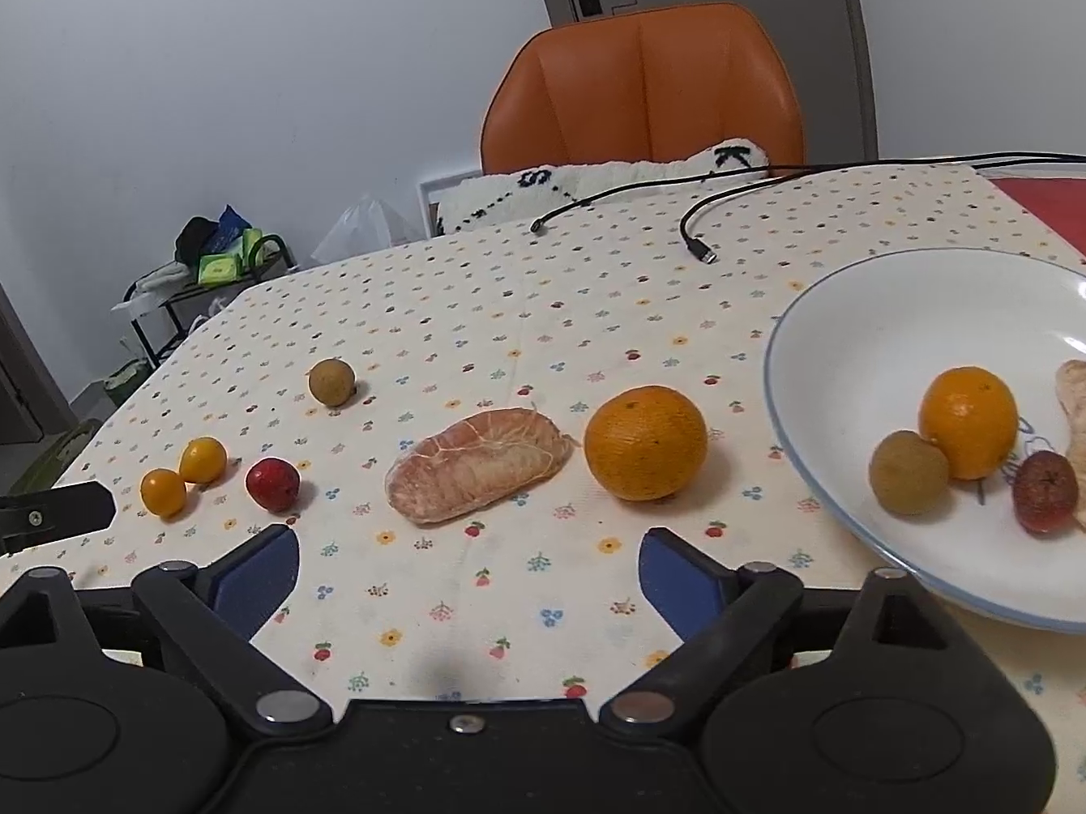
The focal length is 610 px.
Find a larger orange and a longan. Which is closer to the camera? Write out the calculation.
Larger orange: at (647, 441), depth ~ 19.3 cm
Longan: at (331, 381), depth ~ 32.7 cm
Compare the depths: 19.3 < 32.7
Closer: larger orange
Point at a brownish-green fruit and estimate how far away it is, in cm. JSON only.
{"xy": [908, 472], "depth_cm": 14.6}
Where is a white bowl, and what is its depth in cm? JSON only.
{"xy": [848, 340], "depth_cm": 21.3}
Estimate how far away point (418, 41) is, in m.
1.492
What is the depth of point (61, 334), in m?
2.340
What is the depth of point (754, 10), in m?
1.255
